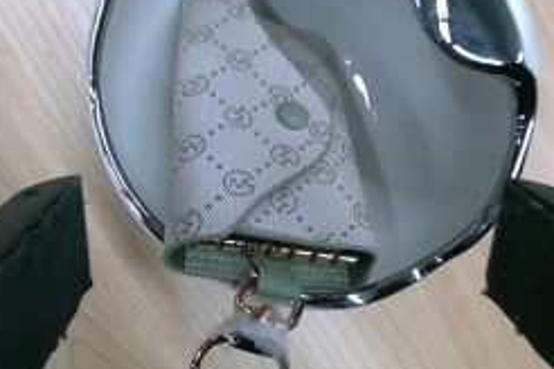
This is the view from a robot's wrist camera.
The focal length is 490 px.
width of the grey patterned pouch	57mm
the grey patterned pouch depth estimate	134mm
